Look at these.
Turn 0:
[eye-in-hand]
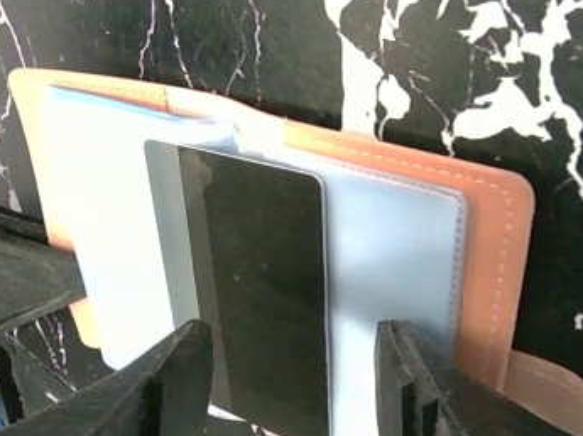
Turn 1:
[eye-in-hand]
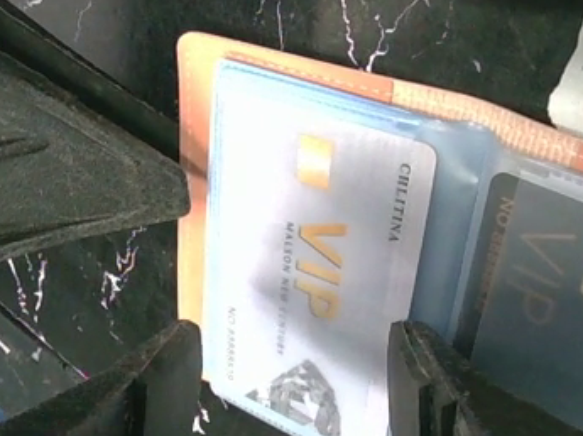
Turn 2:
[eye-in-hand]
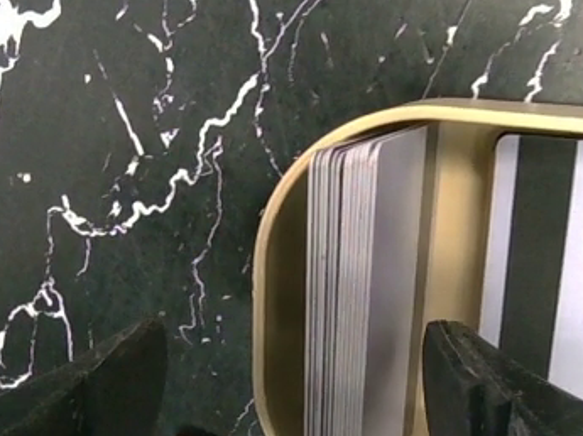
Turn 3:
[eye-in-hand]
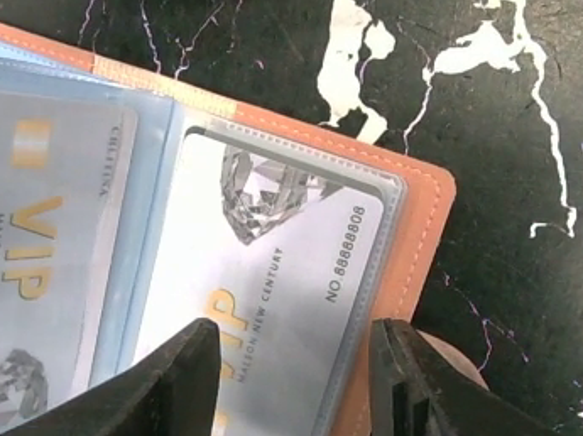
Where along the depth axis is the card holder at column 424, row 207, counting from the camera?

15.6 centimetres.

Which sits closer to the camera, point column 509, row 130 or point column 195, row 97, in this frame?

Point column 509, row 130.

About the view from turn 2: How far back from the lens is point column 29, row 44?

20.2 centimetres.

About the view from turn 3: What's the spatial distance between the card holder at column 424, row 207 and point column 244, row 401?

7.0 centimetres.

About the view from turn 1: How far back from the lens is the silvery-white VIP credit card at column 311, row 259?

15.4 centimetres.

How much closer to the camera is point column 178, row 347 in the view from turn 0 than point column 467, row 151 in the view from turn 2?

4.5 centimetres.

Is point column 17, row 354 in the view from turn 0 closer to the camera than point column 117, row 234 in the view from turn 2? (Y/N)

N.

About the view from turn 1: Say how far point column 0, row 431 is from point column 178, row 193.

8.4 centimetres.

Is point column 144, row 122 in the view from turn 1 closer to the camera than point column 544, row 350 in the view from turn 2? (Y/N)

N.

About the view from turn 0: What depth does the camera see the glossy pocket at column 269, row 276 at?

16.6 centimetres.

